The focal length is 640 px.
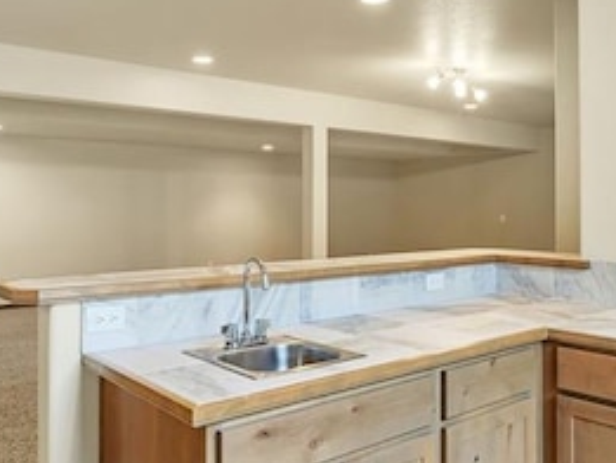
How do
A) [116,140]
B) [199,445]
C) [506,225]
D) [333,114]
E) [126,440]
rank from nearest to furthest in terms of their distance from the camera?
[199,445]
[126,440]
[333,114]
[116,140]
[506,225]

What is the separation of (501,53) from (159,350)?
424 cm

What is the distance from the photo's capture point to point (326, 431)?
1594 mm

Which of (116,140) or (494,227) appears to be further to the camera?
(494,227)

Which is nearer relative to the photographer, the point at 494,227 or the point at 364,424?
the point at 364,424

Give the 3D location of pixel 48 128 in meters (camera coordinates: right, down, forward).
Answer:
(-3.14, -1.24, 7.65)

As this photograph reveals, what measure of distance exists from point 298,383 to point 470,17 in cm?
341

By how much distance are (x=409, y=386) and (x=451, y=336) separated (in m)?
0.35

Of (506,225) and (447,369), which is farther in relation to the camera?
(506,225)

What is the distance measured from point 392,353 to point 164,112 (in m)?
4.45

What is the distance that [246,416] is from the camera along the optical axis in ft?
4.73

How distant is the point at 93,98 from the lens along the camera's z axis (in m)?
5.23

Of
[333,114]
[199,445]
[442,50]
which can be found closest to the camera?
[199,445]

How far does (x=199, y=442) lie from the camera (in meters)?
1.39

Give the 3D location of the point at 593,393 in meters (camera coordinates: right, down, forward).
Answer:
(0.95, 0.54, 2.13)

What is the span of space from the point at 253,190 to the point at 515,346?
8.68 meters

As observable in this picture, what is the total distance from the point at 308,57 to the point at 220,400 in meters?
4.28

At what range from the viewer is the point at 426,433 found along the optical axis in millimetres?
1844

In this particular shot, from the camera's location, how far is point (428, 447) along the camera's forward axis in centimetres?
185

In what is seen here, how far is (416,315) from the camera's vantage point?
2.50m

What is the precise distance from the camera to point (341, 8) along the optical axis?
4.03m

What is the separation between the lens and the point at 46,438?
1.75 metres

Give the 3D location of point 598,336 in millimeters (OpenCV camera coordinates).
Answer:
(959, 347, 2115)
